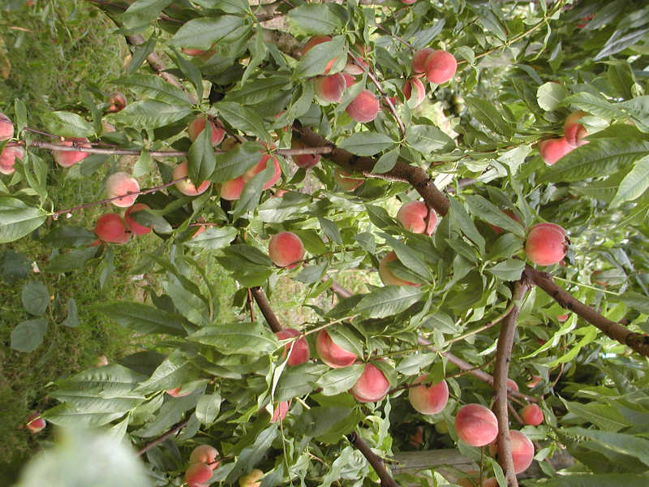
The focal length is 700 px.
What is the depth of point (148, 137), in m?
1.200
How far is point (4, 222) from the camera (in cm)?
96.3
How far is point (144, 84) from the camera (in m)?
0.993
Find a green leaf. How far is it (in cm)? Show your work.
Position in the image: (388, 301)
Edge pixels: (354, 310), (422, 292)
Size in pixels = √((422 − 354)² + (310 − 292)²) = 70 px
Physical size ≈ 9.1 cm
Distance from the camera = focal length × physical size / size in pixels = 700 × 9.1 / 70 = 91.0 cm
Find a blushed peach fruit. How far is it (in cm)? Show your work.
Position in the image: (476, 424)
Edge pixels: (458, 411), (494, 439)
Size in pixels = √((494 − 458)² + (439 − 411)²) = 46 px
Physical size ≈ 7.3 cm
Distance from the camera = focal length × physical size / size in pixels = 700 × 7.3 / 46 = 111.1 cm
